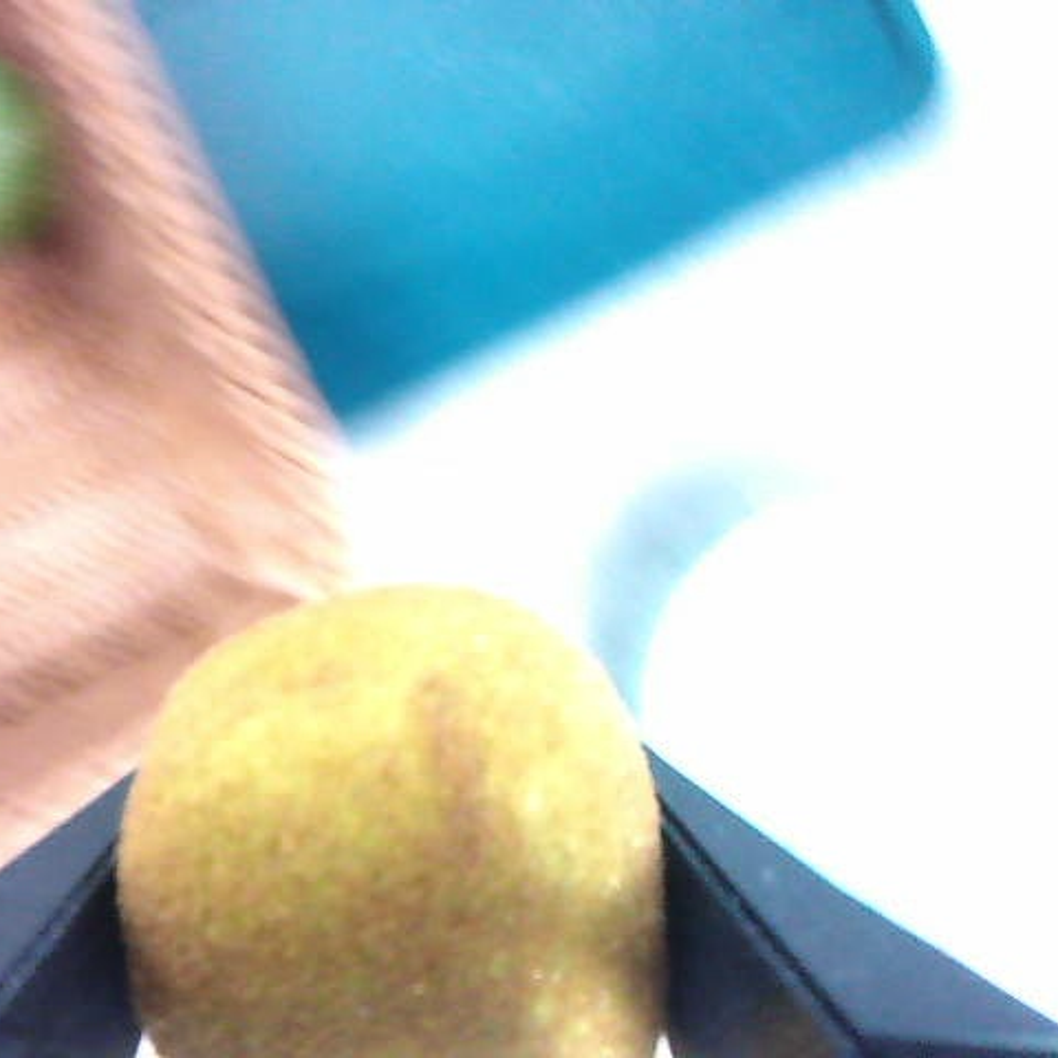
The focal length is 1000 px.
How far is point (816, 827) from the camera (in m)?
0.334
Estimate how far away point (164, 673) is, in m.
0.279
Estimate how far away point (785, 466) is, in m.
0.339
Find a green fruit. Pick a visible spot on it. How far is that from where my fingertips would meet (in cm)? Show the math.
Where the fingertips would meet: at (412, 770), depth ≈ 12.3 cm
Green fruit: at (391, 847), depth ≈ 7.7 cm
Ahead = object depth − fingertip depth = 7.7 − 12.3 = -4.6 cm
Right of the fingertips ≈ -0.2 cm
Down from the fingertips ≈ -0.5 cm
Total distance = √(ahead² + right² + down²) = √((-4.6)² + (-0.2)² + (-0.5)²) = 4.6 cm
